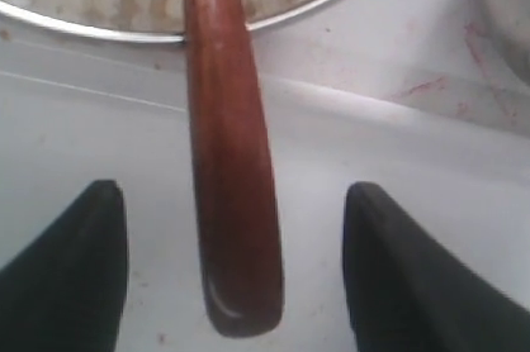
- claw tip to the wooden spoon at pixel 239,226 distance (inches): 0.6
